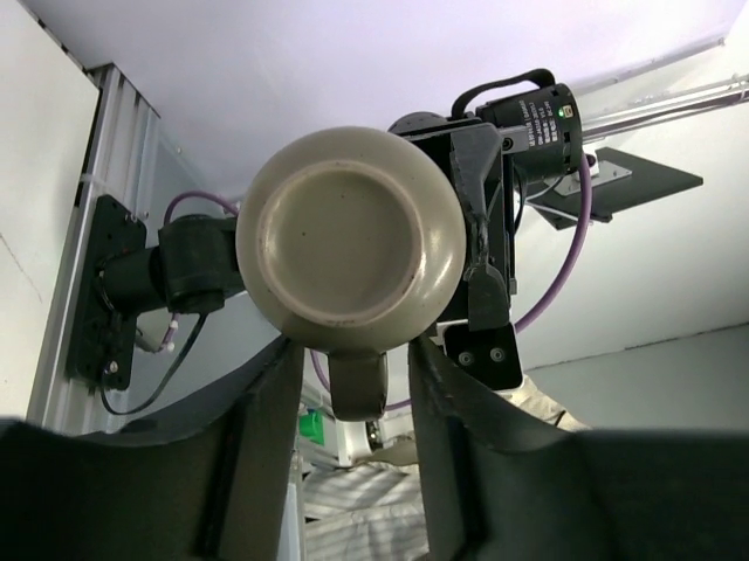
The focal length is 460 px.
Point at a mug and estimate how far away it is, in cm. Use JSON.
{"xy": [352, 227], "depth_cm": 11.2}
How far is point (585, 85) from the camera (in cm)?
73.7
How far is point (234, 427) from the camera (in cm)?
7.8
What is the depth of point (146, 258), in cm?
43.4
